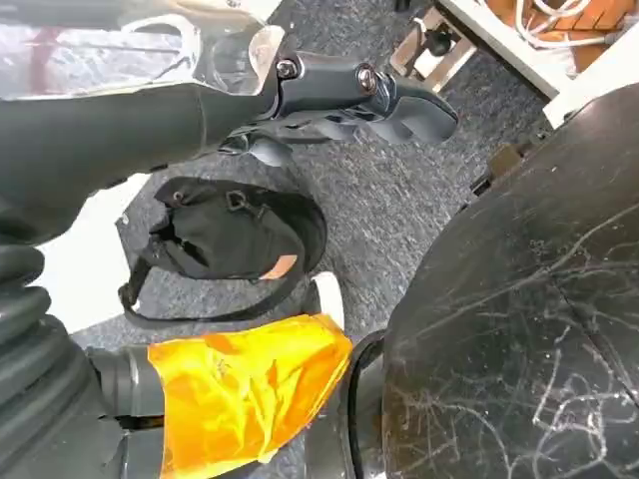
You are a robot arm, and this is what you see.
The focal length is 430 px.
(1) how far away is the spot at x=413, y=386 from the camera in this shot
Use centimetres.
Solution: around 9.4 cm
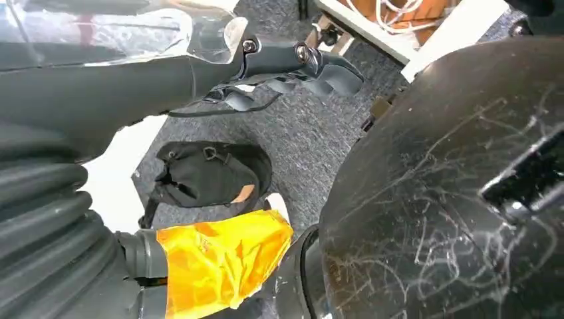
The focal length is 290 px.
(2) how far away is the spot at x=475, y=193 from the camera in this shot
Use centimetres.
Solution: around 6.8 cm
